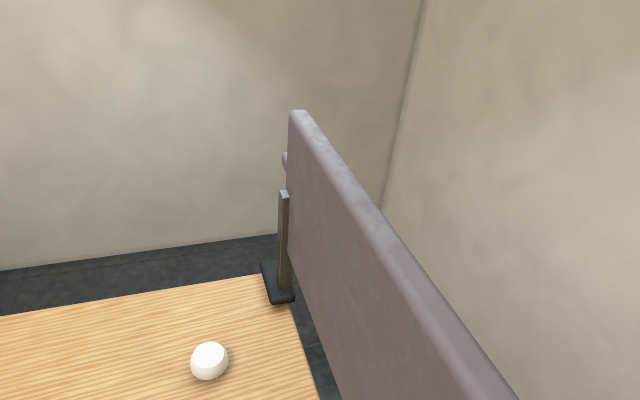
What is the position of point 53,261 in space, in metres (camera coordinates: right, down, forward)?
(-1.699, 0.392, 2.559)

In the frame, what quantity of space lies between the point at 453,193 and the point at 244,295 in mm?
1374

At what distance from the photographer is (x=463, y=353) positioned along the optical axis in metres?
0.511

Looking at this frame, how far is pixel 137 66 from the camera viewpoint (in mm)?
2080

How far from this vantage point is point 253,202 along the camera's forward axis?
2783 millimetres

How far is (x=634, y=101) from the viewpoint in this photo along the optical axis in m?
1.322

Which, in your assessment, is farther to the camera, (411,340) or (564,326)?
(564,326)

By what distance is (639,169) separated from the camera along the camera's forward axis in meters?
1.330

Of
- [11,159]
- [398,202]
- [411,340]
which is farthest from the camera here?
[398,202]

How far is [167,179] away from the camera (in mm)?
2487

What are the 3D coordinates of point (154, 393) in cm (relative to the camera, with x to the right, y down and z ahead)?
(-47.6, 55.7, 115.5)

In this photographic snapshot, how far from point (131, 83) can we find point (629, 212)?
228.1 cm

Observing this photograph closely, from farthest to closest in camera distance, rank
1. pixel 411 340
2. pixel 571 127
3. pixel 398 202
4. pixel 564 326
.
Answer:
pixel 398 202, pixel 564 326, pixel 571 127, pixel 411 340

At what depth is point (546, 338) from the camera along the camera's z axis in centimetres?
177.3

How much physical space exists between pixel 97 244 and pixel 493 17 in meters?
2.614

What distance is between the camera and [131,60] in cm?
205.6

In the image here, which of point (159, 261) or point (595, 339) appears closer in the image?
point (595, 339)

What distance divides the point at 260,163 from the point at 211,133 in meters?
0.377

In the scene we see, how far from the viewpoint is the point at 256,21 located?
7.011ft

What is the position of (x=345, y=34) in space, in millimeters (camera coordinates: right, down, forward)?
(148, -959, 2325)

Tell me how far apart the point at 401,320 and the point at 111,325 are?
111.0 cm

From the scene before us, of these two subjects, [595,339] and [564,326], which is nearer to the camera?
[595,339]

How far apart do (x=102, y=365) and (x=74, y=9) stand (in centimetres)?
160.5
